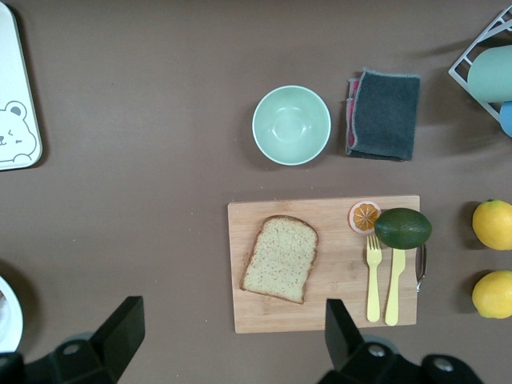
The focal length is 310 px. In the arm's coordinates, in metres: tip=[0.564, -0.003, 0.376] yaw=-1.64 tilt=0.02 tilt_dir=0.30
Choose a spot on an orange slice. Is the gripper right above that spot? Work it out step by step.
Orange slice: at (363, 215)
Spot straight below the gripper: (251, 207)
Gap right in the image ≈ 0.192 m
Gap up in the image ≈ -0.017 m
Image right, in the arm's axes = (cos(yaw), sin(yaw)) = (cos(-1.64), sin(-1.64)) = (-0.069, -0.998)
Image up, in the arm's axes = (-sin(yaw), cos(yaw)) = (0.998, -0.069)
Move = gap right × image right + gap up × image up = 0.192 × (-0.069, -0.998) + (-0.017) × (0.998, -0.069) = (-0.030, -0.190) m
Target = tip + move = (0.564, -0.003) + (-0.030, -0.190) = (0.534, -0.193) m
Length of the move = √((-0.030)² + (-0.190)²) = 0.192 m
Lined up (within 0.02 m)? 0.192 ≥ 0.02, so no
